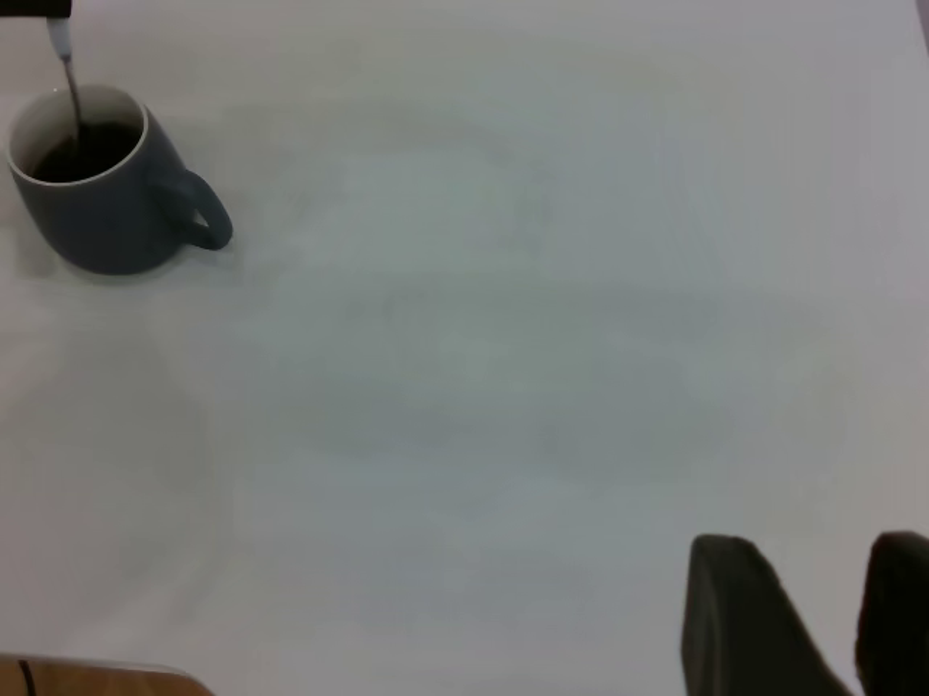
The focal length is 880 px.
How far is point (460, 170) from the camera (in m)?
0.622
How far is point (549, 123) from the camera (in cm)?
64.3
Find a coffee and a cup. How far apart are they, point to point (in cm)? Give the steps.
Coffee: at (105, 144), depth: about 55.6 cm
Cup: at (121, 221), depth: about 53.0 cm
Offset across the image: about 5.5 cm
Depth offset = 55.6 - 53.0 = 2.6 cm
Straight-line distance = sqrt(offset across the image^2 + depth offset^2) = sqrt(5.5^2 + 2.6^2) = 6.1 cm
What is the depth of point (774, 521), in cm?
49.3
